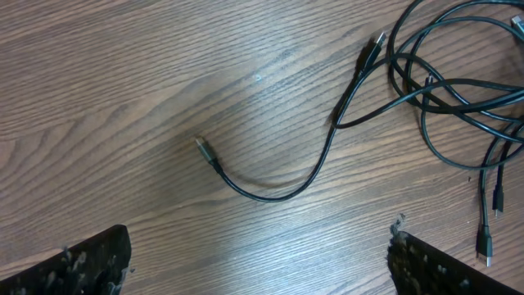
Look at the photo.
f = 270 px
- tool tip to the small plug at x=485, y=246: 371 millimetres
